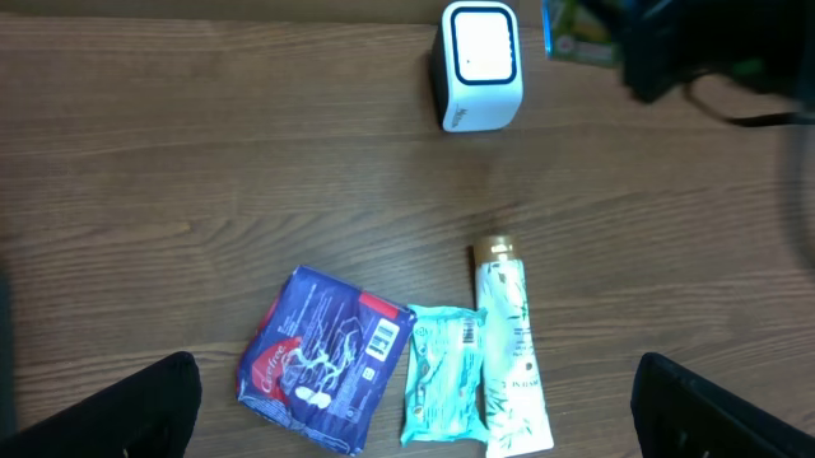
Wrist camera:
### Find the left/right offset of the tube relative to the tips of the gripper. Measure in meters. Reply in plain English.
To be in line with the tube, the fingertips should slide 0.099 metres right.

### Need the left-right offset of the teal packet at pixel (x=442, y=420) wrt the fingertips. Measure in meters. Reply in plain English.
The side-to-side move that centers the gripper on the teal packet is 0.031 metres right.

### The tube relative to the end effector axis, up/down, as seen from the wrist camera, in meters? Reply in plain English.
In the gripper's frame, the tube sits relative to its pointing line, up or down, at 0.232 metres down.

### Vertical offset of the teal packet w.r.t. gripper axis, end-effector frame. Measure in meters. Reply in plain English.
In the end effector frame, the vertical misalignment between the approach axis and the teal packet is 0.250 metres down.

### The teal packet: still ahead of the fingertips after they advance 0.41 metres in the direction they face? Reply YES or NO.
NO

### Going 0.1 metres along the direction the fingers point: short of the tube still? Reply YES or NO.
YES

